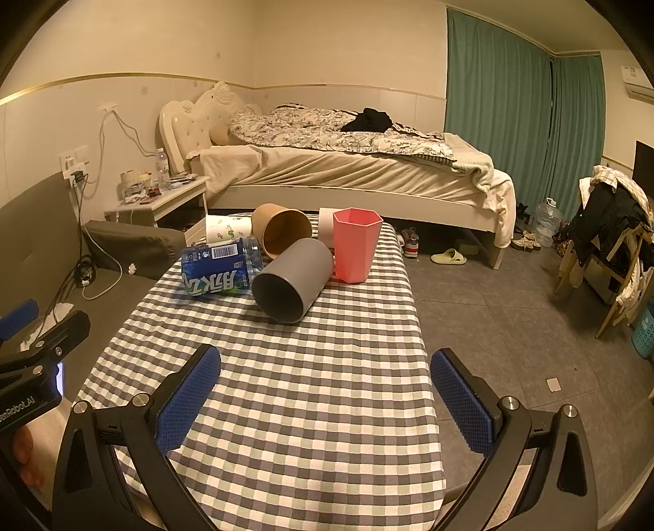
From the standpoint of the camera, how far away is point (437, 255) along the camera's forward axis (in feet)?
4.693

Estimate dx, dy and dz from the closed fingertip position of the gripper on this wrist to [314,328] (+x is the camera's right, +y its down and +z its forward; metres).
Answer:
(-0.015, 0.026, 0.162)

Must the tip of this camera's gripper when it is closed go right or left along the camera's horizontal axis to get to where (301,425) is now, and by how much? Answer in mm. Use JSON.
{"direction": "left", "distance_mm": 23}

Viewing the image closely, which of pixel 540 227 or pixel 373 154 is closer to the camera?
pixel 373 154

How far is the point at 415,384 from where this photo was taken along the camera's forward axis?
22.5 centimetres

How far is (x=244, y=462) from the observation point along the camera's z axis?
15.7 cm

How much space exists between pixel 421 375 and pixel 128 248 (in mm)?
919

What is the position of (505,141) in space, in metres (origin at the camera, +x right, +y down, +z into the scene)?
(2.075, -1.553, 2.082)

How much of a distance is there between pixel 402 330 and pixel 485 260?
5.093ft

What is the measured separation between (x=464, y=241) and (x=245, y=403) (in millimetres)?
1705

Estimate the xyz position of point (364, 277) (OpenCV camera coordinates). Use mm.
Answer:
(54, 4, 361)

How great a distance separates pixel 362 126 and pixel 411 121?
105.9 centimetres

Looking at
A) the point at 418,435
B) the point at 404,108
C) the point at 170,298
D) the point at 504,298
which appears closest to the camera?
the point at 418,435

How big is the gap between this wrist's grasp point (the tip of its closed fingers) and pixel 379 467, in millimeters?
130

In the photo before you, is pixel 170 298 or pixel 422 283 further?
pixel 422 283

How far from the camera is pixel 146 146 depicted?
1.028 meters

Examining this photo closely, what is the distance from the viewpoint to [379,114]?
5.285ft

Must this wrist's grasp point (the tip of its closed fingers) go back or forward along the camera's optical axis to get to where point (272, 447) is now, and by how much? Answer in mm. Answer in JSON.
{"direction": "forward", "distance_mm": 42}

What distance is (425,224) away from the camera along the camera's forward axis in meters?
1.674

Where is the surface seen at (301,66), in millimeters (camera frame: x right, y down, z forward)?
(-272, -2208, 1985)

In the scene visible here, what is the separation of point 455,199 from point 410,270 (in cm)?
47.2

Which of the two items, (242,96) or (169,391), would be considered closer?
(169,391)

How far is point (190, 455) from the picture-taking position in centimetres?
15.1

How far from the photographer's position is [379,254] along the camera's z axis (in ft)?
1.429

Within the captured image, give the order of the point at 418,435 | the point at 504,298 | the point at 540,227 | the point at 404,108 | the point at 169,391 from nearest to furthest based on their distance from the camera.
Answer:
the point at 169,391 → the point at 418,435 → the point at 504,298 → the point at 540,227 → the point at 404,108

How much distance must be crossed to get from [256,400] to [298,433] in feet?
0.168

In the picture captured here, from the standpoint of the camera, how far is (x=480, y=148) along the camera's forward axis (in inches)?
87.31
